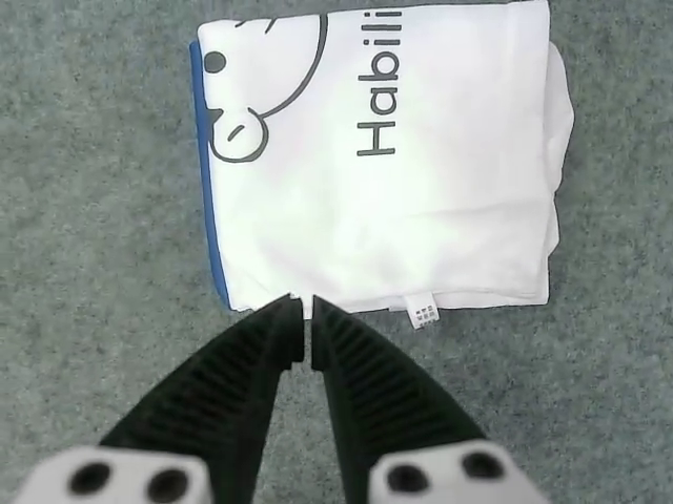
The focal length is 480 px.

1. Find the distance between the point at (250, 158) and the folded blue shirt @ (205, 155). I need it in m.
0.025
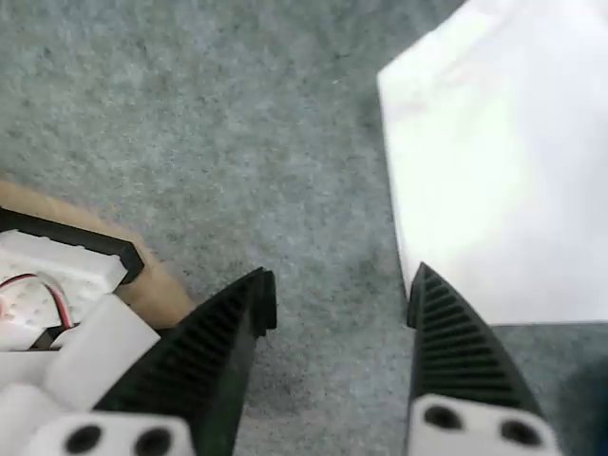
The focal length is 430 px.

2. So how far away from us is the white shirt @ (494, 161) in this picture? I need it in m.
0.148
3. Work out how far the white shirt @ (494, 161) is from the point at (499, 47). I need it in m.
0.037
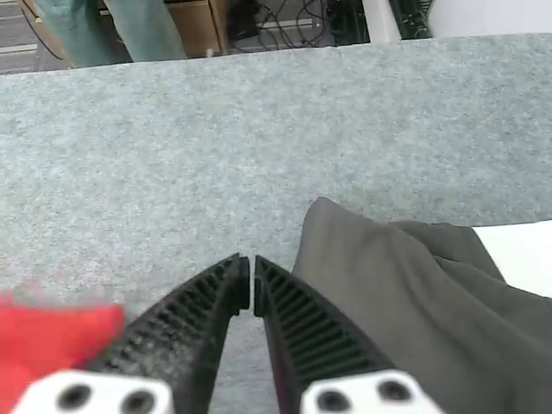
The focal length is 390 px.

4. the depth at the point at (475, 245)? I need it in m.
0.298
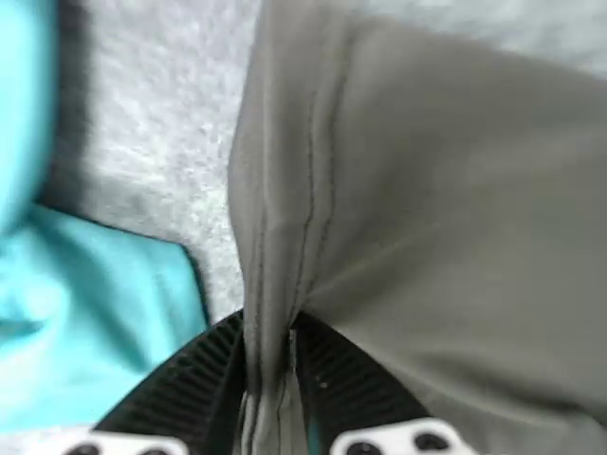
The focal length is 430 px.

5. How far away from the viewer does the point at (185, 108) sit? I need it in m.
0.110
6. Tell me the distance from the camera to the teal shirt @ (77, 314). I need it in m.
0.113
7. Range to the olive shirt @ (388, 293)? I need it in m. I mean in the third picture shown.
0.274
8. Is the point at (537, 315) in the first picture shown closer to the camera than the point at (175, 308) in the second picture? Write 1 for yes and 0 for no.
0
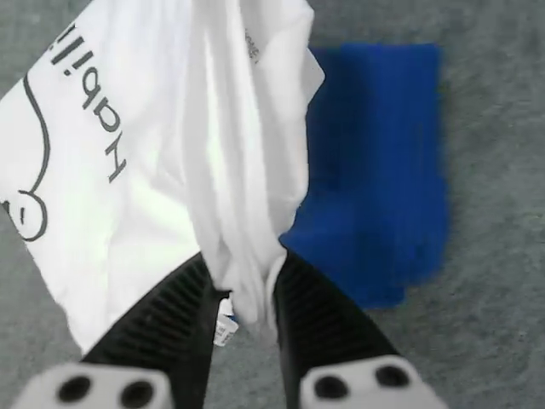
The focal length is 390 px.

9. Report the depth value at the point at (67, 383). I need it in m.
0.074
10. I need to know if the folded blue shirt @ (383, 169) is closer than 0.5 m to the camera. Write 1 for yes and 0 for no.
1
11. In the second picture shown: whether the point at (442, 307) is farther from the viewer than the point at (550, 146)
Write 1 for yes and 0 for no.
0
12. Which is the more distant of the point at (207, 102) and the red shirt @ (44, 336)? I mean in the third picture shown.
point at (207, 102)
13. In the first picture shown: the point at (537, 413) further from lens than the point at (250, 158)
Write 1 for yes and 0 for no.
1
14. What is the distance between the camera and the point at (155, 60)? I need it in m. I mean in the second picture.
0.141
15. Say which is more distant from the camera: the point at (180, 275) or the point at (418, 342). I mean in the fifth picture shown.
point at (418, 342)
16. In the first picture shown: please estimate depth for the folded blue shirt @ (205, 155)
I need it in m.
0.232
